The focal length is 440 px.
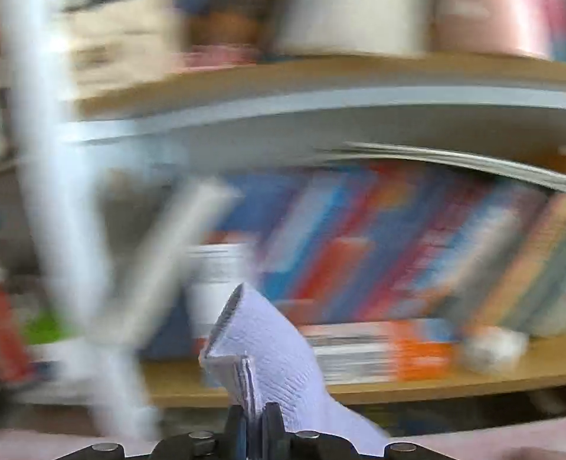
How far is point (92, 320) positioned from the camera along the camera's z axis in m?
0.364

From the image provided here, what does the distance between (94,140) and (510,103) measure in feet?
1.364

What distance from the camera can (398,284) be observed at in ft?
1.375

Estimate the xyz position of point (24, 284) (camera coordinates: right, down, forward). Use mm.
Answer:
(-371, 66, 555)

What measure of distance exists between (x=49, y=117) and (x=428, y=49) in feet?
0.995

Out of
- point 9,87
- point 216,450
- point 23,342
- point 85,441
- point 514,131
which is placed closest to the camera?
point 216,450

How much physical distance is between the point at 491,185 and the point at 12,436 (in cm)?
57.2

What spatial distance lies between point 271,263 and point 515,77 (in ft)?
0.950

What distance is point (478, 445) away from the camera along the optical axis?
1.074 feet

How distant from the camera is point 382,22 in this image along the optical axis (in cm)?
27.7

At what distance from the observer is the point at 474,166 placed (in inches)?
14.00

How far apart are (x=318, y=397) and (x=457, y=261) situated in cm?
28.8

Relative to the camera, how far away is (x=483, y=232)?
40.0 centimetres

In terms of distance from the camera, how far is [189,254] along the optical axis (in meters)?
0.356

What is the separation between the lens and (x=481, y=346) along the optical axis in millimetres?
379

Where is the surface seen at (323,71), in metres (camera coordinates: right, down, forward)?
(0.031, -0.122, 0.322)

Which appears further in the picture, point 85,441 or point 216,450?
point 85,441

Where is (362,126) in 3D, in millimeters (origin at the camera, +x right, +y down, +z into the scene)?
(105, -139, 571)

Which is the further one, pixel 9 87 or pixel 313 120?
pixel 313 120

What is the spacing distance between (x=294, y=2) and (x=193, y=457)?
13.87 inches

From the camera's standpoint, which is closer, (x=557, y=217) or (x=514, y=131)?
(x=557, y=217)

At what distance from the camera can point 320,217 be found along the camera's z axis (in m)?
0.415

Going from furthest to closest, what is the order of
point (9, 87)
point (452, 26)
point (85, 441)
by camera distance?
point (85, 441) > point (9, 87) > point (452, 26)
